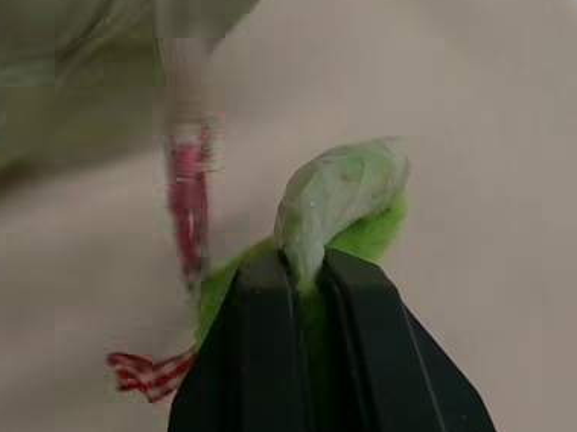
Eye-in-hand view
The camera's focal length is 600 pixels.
What's the z-distance of the spot at (363, 374) from the camera? Answer in cm. Answer in JSON.
Answer:
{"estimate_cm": 6.7}
What distance separates the spot at (343, 271) from the camera? Answer in cm. Answer in JSON.
Answer:
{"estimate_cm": 8.3}
Of the spot at (280, 257) and the spot at (466, 417), which one is farther from the camera? Answer in JSON.
Answer:
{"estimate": "spot at (280, 257)"}
I'm wondering how far the spot at (315, 286) is from the spot at (466, 417). Answer in cm. Answer in JSON.
Answer:
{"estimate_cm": 2.7}
what is distance of the spot at (349, 326) to the camera
Answer in cm. Answer in JSON.
Answer:
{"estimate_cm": 7.4}
Tell me how far into the scene the spot at (407, 370) sits, measured from the camera. Answer in cm. Answer in JSON.
Answer:
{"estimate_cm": 6.8}
Give the depth of the spot at (315, 286) relative to the camera. Answer in cm. Answer in JSON.
Answer:
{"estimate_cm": 8.4}
